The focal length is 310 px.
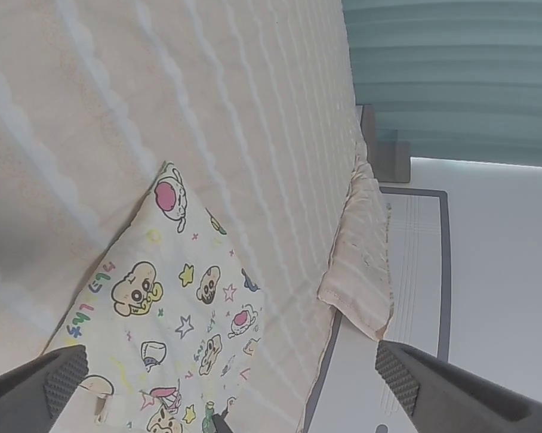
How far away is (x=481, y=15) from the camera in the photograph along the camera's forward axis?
110.2 cm

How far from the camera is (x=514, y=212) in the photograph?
1.386m

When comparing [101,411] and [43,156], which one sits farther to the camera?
[101,411]

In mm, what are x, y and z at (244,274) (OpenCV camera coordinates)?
(-33, 74, 391)

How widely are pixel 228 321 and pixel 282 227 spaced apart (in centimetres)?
24.1

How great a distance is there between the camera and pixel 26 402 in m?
0.054

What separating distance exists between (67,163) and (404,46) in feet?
5.341

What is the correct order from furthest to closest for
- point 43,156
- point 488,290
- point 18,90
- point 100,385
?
1. point 488,290
2. point 100,385
3. point 43,156
4. point 18,90

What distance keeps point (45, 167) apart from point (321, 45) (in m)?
0.790

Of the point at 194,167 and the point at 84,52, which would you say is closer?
the point at 84,52

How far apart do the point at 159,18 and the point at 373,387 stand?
1.195m

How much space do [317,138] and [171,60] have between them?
53.2 cm

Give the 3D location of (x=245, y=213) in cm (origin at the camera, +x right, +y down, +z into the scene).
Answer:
(-3.5, -0.4, 43.6)

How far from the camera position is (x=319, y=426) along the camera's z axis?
95.6 cm

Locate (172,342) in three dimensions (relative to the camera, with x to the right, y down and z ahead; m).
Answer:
(-0.088, 0.117, 0.264)

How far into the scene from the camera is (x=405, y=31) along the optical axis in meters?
1.296

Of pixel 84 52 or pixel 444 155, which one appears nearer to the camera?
pixel 84 52

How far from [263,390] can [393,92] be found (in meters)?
1.575

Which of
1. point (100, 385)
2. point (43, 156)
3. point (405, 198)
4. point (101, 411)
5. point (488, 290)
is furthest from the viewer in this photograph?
point (405, 198)

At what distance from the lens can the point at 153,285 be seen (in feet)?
0.782

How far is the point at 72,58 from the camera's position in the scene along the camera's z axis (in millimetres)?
173

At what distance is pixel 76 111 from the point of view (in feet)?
0.602

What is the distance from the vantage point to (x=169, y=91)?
0.882 ft
